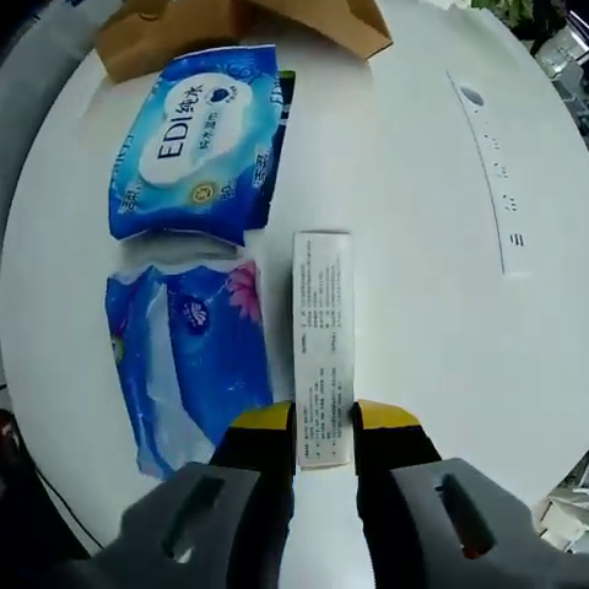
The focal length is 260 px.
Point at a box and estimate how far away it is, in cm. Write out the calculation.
Pixel: (322, 281)
Endpoints: (293, 350), (353, 349)
Apparent size = sqrt((353 - 293)^2 + (350 - 349)^2) = 60 px
True size: about 2.5 cm
Distance = focal length * true size / apparent size = 260 * 2.5 / 60 = 10.8 cm
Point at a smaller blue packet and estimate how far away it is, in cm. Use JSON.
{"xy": [185, 330], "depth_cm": 10.7}
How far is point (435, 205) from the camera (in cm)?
20.1
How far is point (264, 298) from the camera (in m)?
0.169
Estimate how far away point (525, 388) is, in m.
0.215
